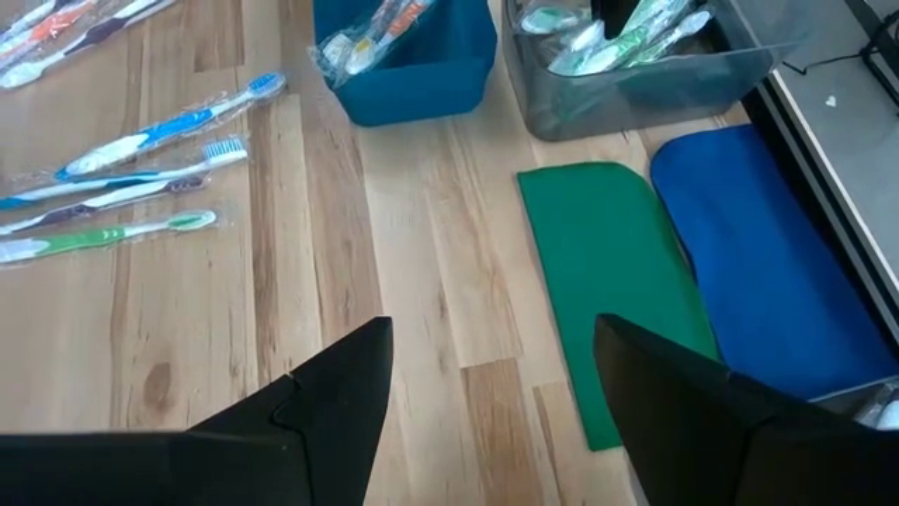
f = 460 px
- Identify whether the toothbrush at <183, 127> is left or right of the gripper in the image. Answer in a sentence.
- Aligning the TCP with the toothbrush at <183, 127> requires a shift to the left.
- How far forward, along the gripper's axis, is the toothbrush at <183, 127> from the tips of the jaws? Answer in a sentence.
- Along the gripper's pointing direction, the toothbrush at <183, 127> lies ahead of the fingertips by 10.9 inches.
